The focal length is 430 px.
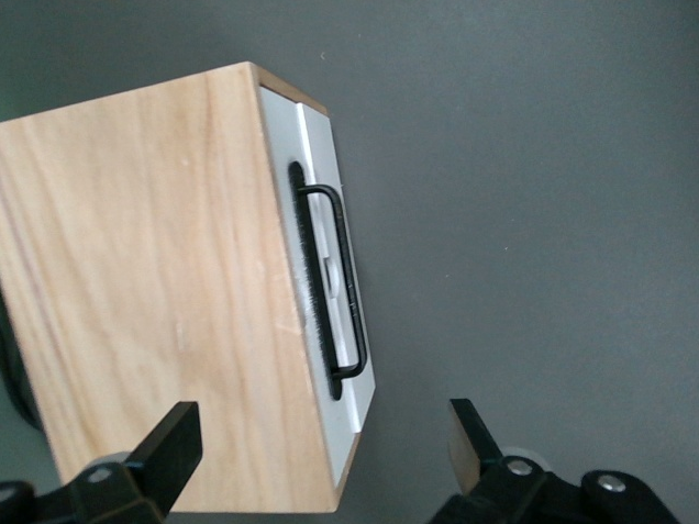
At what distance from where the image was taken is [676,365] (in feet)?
1.511

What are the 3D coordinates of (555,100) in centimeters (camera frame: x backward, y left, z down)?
(-43.9, -21.4, -16.8)

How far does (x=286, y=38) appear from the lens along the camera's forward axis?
48.2 centimetres

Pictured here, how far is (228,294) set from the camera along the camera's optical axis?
317mm

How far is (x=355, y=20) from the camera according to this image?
0.464 metres

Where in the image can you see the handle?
[340, 285]

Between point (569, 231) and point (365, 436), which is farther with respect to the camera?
point (365, 436)

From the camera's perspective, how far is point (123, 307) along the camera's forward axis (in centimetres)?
33.8

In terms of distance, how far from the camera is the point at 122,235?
12.84 inches

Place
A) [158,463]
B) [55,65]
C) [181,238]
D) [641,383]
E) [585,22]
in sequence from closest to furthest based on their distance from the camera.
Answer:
[158,463] → [181,238] → [585,22] → [641,383] → [55,65]

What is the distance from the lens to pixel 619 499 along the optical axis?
3.55 inches

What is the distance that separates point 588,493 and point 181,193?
0.296m

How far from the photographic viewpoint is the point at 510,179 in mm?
462

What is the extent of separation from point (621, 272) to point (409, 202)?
24.2cm

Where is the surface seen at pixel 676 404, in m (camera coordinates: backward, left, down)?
(-0.468, -0.366, 0.160)

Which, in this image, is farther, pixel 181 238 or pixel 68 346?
pixel 68 346

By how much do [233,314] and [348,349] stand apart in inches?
4.59

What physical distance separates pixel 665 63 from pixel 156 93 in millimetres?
466
